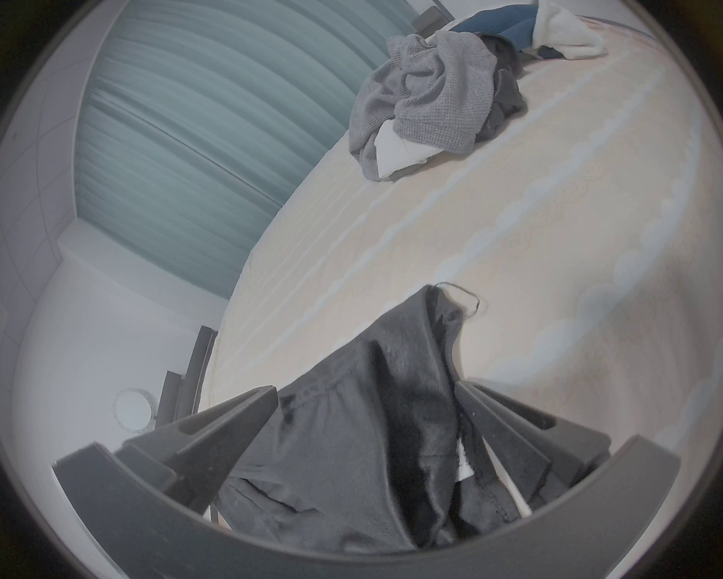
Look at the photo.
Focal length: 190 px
* **farther target (the spot at (316, 170), the spot at (377, 376)):** The spot at (316, 170).
* **depth diff the spot at (473, 149) - the spot at (523, 256):** 6.1 centimeters.
* **depth reading for the spot at (193, 345):** 176.3 centimeters.
* **depth of the spot at (481, 334):** 9.6 centimeters.
